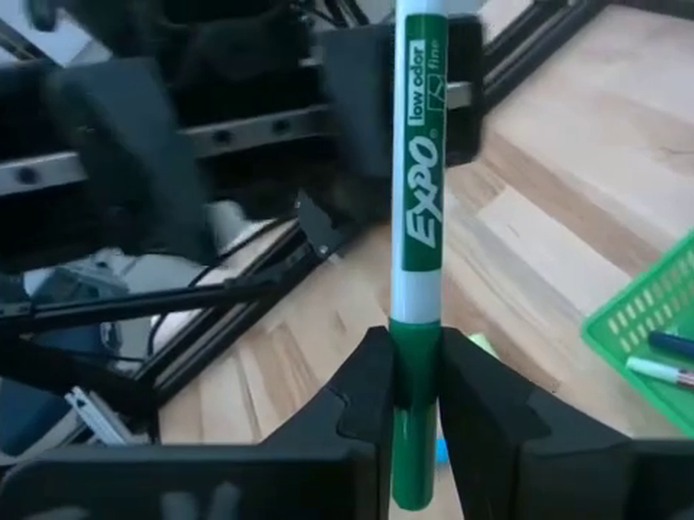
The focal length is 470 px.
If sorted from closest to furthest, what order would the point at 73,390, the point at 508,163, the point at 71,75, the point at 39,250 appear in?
the point at 71,75, the point at 39,250, the point at 508,163, the point at 73,390

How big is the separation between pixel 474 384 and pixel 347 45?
126mm

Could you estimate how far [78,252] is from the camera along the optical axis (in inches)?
6.46

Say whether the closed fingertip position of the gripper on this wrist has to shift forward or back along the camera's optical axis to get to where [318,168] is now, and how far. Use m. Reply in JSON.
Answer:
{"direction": "forward", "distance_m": 0.074}

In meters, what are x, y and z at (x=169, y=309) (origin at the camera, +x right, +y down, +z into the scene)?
(-0.194, 0.055, 0.524)

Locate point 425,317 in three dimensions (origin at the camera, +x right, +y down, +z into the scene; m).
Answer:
(0.016, 0.011, 0.094)

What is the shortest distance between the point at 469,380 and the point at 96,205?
127 millimetres

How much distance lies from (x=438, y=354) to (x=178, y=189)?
9.6 cm

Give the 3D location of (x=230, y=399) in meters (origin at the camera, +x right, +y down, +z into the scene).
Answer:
(-0.131, 0.158, 0.536)

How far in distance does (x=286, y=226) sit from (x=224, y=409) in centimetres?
23.9

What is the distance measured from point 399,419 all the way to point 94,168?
115 millimetres

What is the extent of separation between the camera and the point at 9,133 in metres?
0.14

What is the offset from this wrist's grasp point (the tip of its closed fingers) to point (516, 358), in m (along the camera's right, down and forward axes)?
(0.117, 0.058, 0.251)

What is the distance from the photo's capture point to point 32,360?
1.653 ft

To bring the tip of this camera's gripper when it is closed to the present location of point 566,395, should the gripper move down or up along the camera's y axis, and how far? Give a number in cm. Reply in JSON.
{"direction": "down", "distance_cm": 7.7}

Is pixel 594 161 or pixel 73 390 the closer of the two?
pixel 594 161

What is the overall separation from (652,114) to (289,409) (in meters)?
0.43

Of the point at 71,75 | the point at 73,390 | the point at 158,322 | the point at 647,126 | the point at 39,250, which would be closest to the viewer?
the point at 71,75

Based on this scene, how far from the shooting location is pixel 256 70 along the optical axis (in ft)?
0.54

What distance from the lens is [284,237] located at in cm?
59.7

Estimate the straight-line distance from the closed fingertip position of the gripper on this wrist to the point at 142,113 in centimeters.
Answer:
10.5

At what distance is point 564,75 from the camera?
0.48 metres

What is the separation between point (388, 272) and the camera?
48.8 centimetres

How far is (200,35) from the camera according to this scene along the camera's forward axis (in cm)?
15.9

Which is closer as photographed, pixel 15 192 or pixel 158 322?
pixel 15 192

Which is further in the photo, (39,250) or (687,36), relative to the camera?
(687,36)

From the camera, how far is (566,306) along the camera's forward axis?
0.36m
